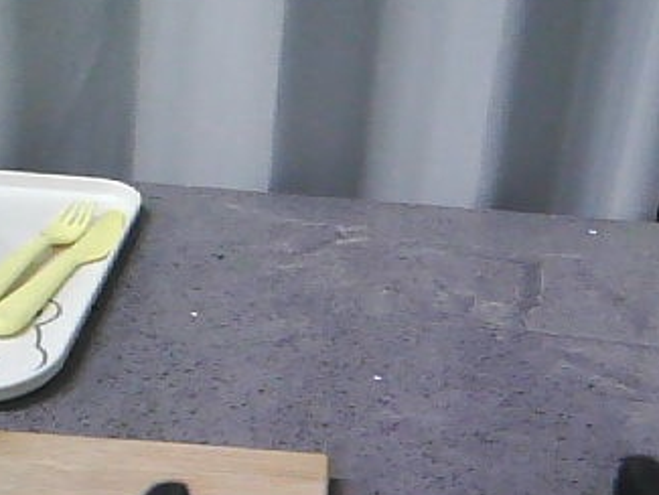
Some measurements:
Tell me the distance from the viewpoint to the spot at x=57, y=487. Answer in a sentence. I'd say 40.8 cm.
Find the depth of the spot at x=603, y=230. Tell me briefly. Looks like 73.1 cm.
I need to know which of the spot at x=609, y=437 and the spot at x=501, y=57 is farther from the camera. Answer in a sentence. The spot at x=501, y=57 is further away.
